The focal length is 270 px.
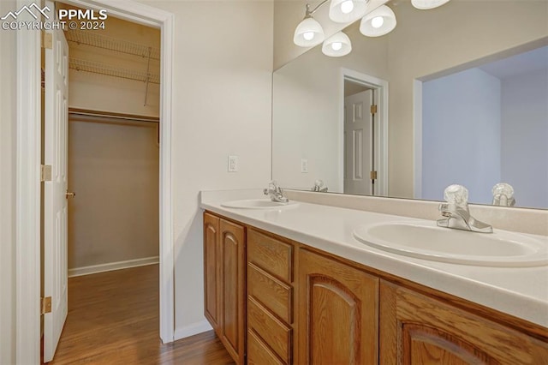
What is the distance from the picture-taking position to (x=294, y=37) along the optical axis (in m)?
1.85

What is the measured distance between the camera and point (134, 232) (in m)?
3.05

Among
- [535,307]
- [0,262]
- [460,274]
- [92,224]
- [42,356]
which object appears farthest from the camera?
[92,224]

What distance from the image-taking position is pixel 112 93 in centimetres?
265

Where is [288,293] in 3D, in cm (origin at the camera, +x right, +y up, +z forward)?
(5, -39, 94)

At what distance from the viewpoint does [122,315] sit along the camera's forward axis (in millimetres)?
1973

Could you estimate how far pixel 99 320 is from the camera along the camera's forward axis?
6.22 feet

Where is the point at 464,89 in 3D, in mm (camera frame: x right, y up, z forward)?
(738, 360, 1028)

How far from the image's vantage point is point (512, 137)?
3.01 feet

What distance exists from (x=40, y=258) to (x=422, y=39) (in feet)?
7.30

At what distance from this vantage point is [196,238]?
180 cm

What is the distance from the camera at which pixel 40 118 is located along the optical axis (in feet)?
4.57

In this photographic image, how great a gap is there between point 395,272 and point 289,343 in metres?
0.56

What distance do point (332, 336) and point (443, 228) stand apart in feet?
1.67

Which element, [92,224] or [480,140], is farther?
[92,224]

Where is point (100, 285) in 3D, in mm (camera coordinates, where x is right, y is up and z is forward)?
(-1625, -967, 2488)

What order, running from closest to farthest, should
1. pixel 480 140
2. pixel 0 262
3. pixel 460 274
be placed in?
pixel 460 274
pixel 480 140
pixel 0 262

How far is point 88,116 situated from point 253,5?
2029 mm

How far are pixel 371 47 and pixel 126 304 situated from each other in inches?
98.8

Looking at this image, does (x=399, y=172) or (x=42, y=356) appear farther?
(x=42, y=356)

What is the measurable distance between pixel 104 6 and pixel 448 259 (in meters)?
1.97

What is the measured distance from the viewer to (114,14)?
1572mm

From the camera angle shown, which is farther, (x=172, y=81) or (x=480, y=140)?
(x=172, y=81)
